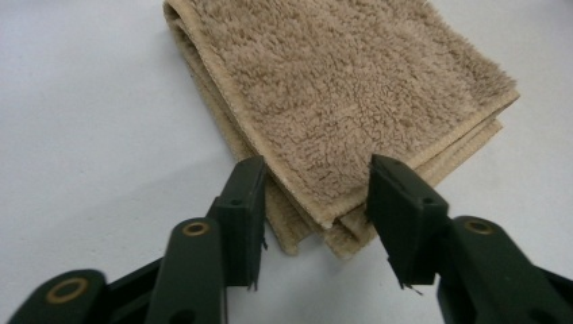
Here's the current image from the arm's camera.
Along the camera's viewing axis, point x=470, y=205 is 14cm out.
The straight-line distance between point x=470, y=205 and point x=547, y=218 is 4cm.
The depth of point x=458, y=26 exceeds that of point x=452, y=69 by 5cm.
Of point x=547, y=218 and point x=292, y=89, nearest the camera position is point x=292, y=89.
Point x=519, y=85 lies at roughly 18cm from the camera.
